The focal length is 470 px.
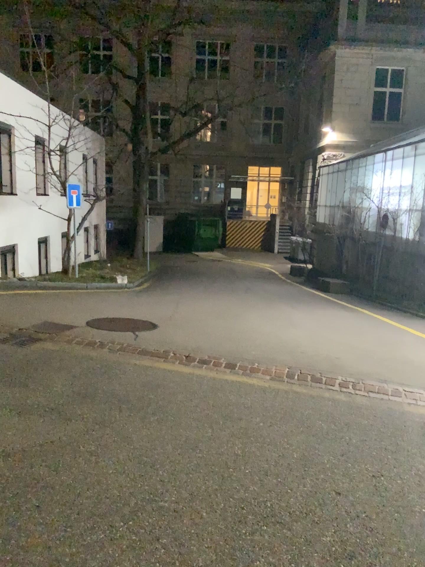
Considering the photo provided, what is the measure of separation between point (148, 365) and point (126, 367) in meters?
0.24

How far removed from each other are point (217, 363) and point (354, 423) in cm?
162

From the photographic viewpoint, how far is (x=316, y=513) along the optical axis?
8.71 ft

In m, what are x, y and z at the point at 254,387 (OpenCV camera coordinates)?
(0.41, 1.05, 4.50)

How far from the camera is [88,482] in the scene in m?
2.78

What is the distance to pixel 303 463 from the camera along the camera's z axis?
317 centimetres

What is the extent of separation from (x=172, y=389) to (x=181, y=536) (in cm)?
194

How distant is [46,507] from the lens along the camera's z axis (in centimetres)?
254

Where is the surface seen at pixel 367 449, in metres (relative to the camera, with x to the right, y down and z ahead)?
(1.13, 1.25, 3.42)

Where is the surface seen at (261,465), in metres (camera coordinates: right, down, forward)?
(0.33, 1.24, 3.11)

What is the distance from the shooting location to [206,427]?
11.8ft

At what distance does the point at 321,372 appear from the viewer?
16.1 feet

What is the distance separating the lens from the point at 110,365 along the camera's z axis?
4.77 metres

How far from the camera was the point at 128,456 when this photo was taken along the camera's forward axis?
3098 mm

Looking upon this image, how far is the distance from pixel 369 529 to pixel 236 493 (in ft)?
2.46

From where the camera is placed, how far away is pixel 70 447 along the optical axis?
314 cm
